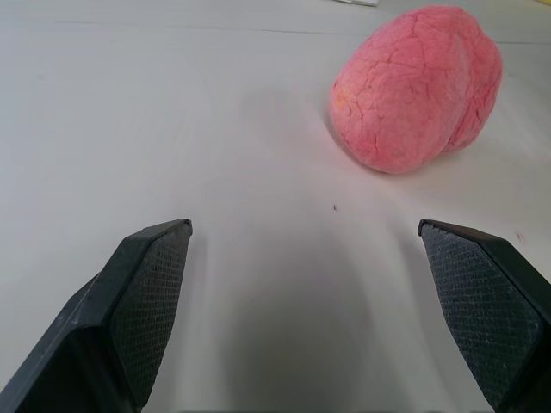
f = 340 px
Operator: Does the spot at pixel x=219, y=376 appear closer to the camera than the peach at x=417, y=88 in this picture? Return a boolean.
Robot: true
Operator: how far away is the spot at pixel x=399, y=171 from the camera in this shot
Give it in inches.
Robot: about 5.8 inches
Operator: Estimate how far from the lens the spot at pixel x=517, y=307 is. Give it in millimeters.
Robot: about 61 millimeters
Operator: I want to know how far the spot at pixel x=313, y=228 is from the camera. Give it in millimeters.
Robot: about 130 millimeters
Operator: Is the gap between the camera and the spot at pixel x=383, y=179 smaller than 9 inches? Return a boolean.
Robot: true
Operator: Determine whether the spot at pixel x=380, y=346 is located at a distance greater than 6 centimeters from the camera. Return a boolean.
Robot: true
